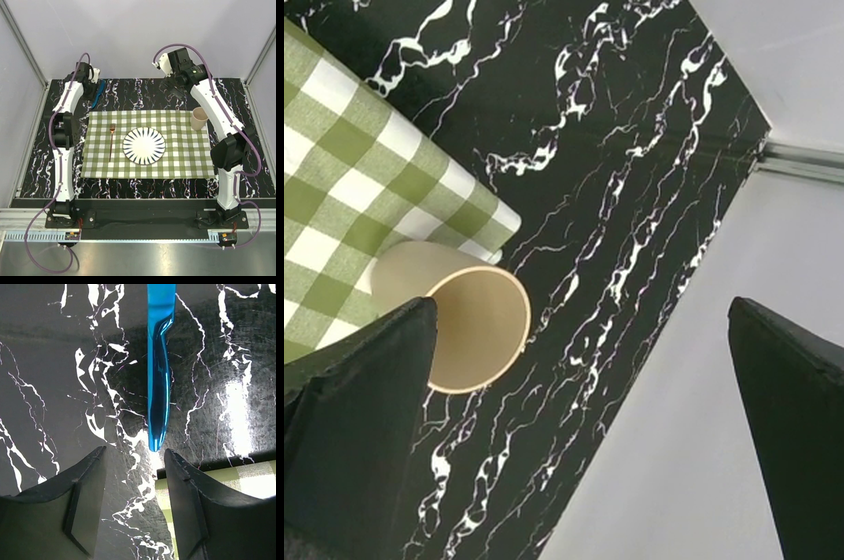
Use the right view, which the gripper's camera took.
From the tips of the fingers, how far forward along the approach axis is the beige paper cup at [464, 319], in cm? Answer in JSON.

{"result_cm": 10.9}

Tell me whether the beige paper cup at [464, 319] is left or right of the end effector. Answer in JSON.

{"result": "left"}

